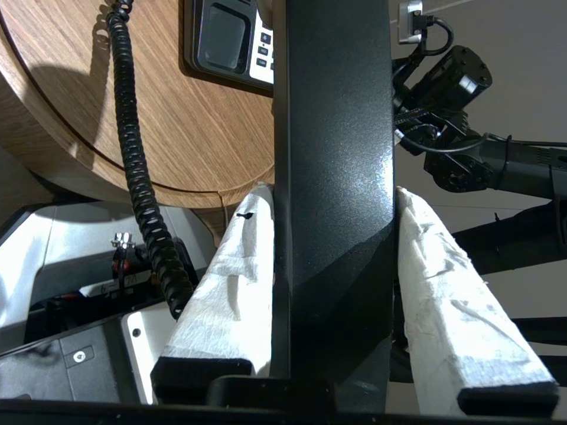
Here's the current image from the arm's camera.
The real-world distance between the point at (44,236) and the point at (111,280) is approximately 131 millimetres.
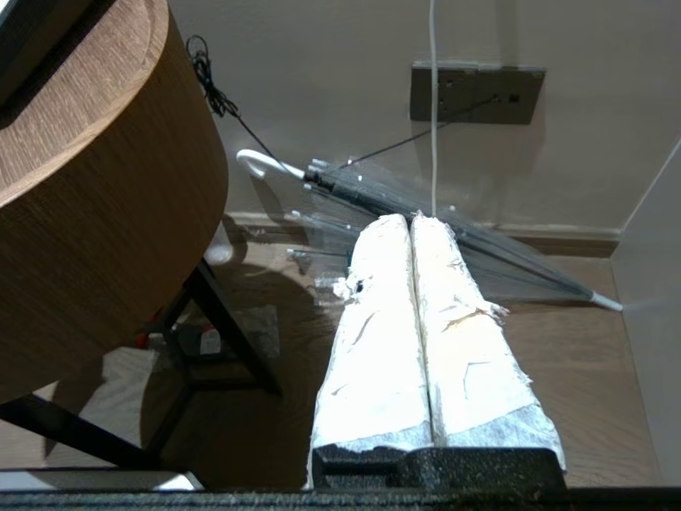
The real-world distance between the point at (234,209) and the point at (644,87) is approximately 729 millimetres.
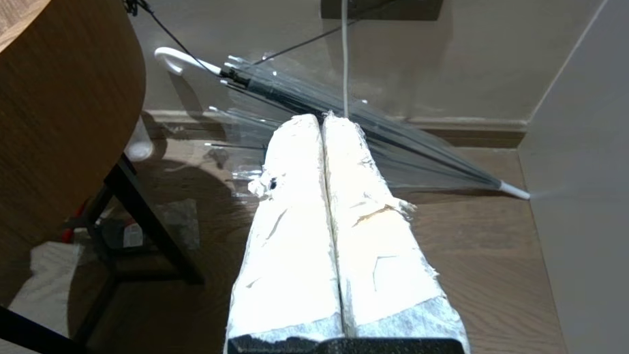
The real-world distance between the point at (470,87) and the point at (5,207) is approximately 735 millimetres.
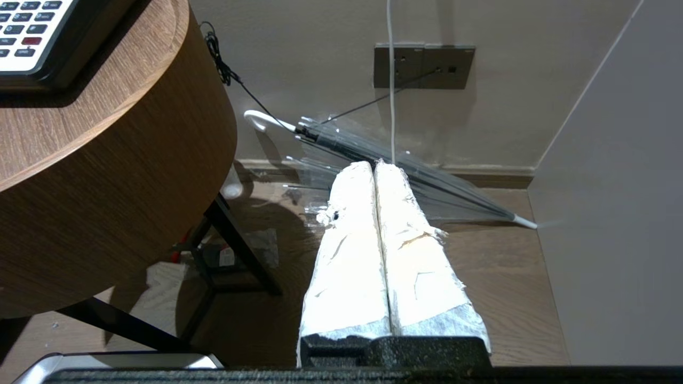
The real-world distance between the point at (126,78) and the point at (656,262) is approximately 663 millimetres.
